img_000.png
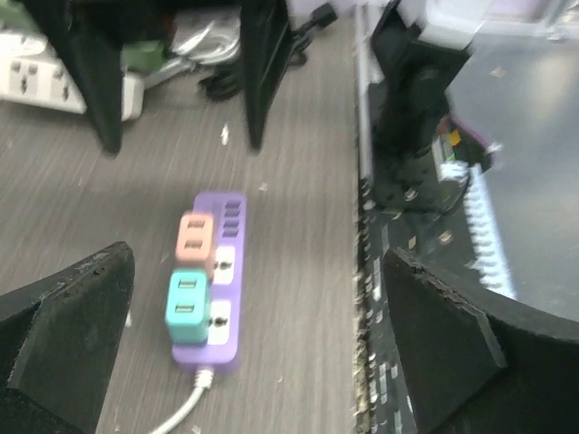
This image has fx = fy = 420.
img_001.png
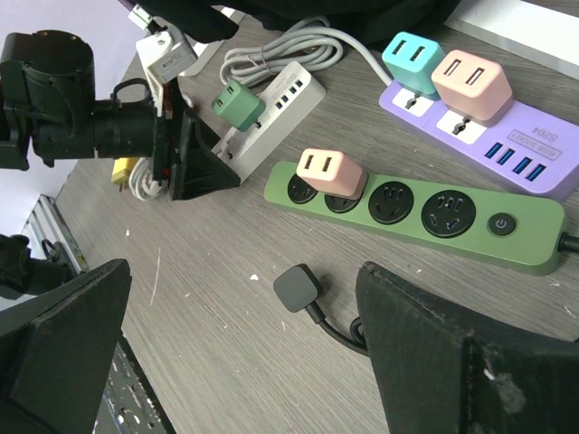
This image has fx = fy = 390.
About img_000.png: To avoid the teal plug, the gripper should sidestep right.
